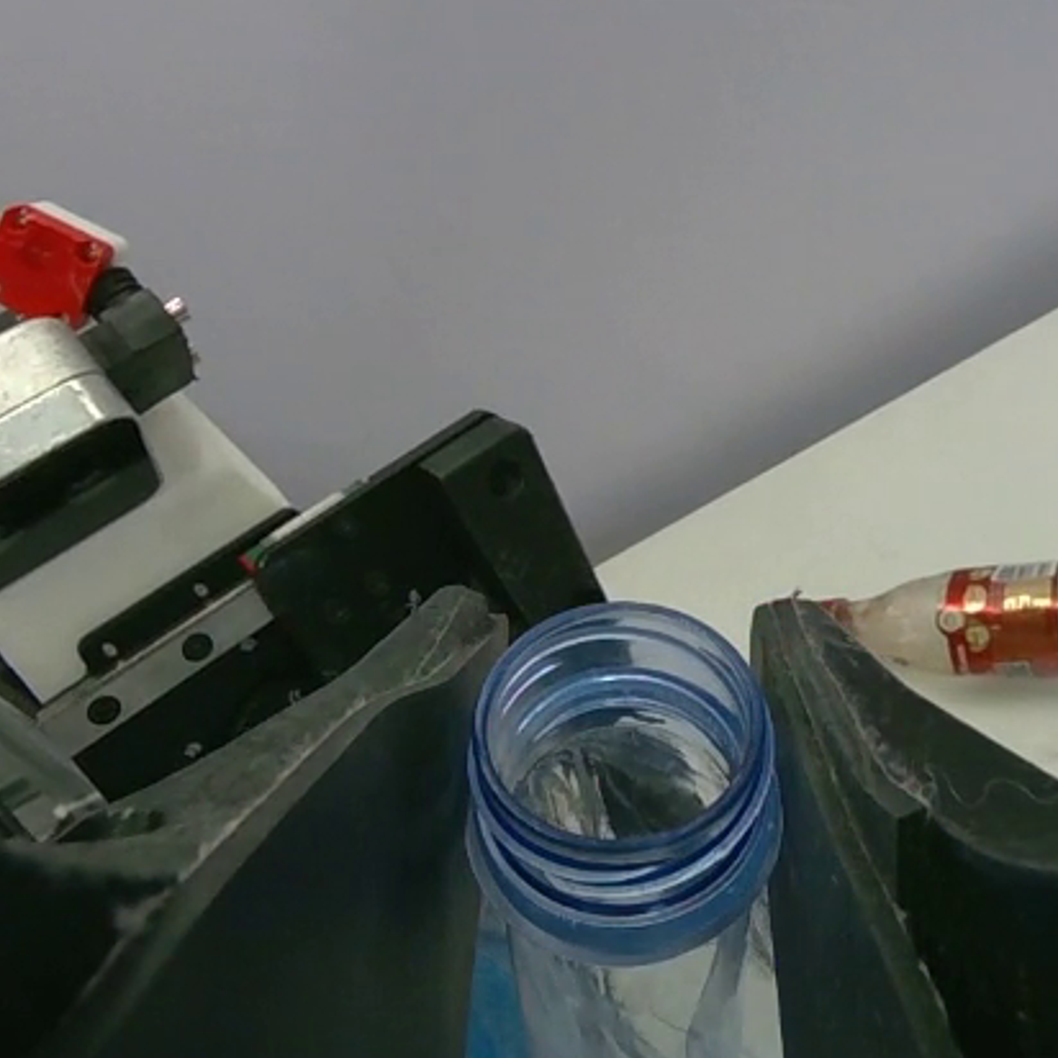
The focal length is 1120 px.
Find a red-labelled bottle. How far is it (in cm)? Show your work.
Location: (1000, 617)
Edges: (960, 568), (960, 674)
Apparent span = 674 - 568 = 106 px
Real span ≈ 5.2 cm
Depth = focal length * real span / apparent span = 1120 * 5.2 / 106 = 54.9 cm
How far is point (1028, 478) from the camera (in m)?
0.66
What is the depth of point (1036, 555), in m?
0.62
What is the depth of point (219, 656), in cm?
22.5
